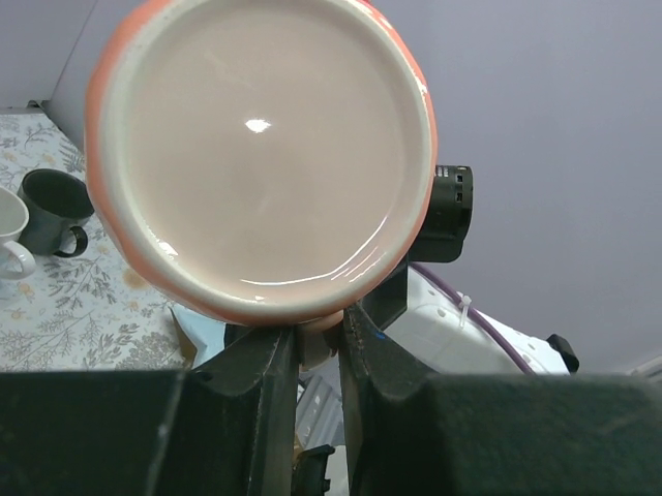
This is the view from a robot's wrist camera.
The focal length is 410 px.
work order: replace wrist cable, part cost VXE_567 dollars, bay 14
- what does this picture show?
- a close-up of a gripper holding a shiny, round cream and orange-pink object, with mugs on a patterned cloth and some robot-like equipment behind it.
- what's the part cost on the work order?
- VXE_567 dollars
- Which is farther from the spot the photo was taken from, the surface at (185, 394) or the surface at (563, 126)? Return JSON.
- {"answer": "surface at (563, 126)"}
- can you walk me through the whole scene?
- a dark gripper is holding a round, glossy cream piece with an orange-pink edge right in front of the camera. behind it on the left, a dark mug and a white mug sit on a cloth with a leafy print. on the right there's white and black equipment with a purple cable, against a plain pale grey background.
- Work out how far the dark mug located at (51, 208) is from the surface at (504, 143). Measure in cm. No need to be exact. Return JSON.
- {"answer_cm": 65}
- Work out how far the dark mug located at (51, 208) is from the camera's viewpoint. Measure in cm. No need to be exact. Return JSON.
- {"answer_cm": 56}
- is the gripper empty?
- no, it's holding something
